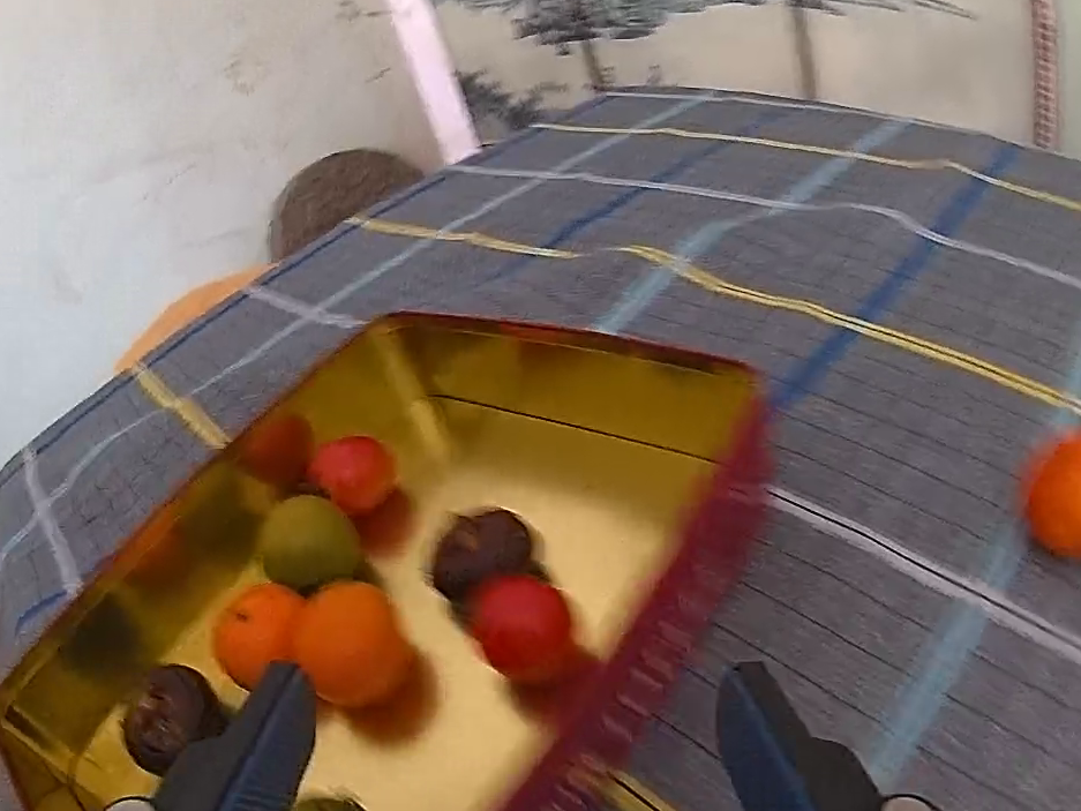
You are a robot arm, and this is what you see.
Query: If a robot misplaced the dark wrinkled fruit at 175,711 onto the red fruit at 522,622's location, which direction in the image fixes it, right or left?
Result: left
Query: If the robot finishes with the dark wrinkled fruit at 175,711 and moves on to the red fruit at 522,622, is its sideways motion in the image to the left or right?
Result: right
